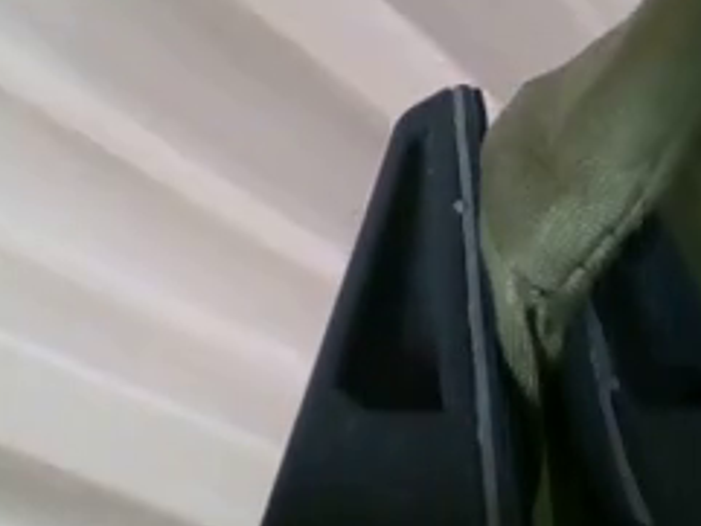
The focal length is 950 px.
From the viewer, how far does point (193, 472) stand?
1.406m

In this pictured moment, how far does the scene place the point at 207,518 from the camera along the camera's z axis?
151.7 centimetres

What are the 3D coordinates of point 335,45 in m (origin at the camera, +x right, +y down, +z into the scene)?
(-0.014, -0.196, 0.836)

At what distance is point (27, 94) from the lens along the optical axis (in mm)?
844

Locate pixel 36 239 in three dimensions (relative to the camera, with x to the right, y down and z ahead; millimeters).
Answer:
(-318, -28, 1000)

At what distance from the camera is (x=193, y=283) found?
3.493ft

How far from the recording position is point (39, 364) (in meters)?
1.177

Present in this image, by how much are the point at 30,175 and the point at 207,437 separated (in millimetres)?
520

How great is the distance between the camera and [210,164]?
90.0 cm

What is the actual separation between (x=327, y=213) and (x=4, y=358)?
45.2 cm

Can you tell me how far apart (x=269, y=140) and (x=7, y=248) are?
310mm

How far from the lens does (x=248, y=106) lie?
0.879m

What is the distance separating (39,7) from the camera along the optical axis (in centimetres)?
77.6

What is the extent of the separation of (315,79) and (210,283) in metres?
0.287

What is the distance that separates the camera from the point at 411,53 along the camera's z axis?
808 mm

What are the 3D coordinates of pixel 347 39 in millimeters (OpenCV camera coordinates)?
(-4, -197, 818)
